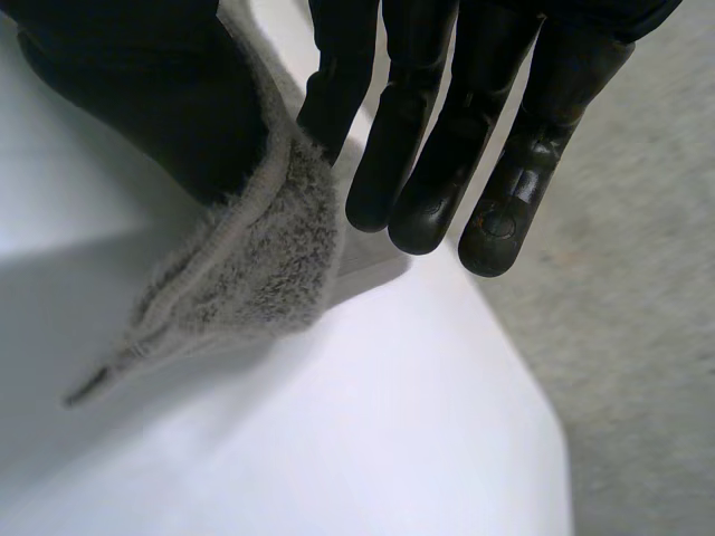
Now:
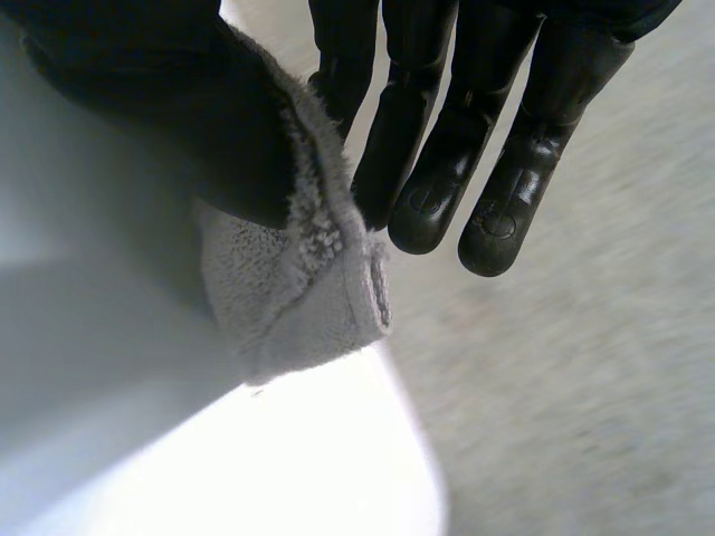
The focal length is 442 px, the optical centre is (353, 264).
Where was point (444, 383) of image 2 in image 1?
[548, 322]
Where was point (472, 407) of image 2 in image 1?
[580, 342]
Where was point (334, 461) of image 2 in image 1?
[465, 407]
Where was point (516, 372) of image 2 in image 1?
[625, 303]
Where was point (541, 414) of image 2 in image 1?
[656, 342]
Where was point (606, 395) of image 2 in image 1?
out of view
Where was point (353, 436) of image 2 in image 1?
[475, 382]
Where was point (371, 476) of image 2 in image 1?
[497, 417]
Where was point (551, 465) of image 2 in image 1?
[671, 390]
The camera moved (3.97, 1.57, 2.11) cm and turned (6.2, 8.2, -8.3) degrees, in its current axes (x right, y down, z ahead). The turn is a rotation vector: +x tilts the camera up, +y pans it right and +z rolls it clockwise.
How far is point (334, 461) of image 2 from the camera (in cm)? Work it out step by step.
Same point in image 1: (465, 407)
Lens distortion: small
Without the rotation = (465, 407) rotated by (-6.2, -8.2, 8.3) degrees = (378, 469)
Parallax in x = 378 - 334 = 44 px
Pixels from centre = 378 - 353 = 25 px
Depth = (focal length · move right - pixels from centre · move ahead) / parallax = (442 · 3.97 - 25 · 2.11) / 44 = (1754.74 - 52.75) / 44 = 1701.99 / 44 = 38.7 cm
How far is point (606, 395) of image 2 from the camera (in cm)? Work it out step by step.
Same point in image 1: out of view, so can't triangulate
Depth ≈ 56.9 cm
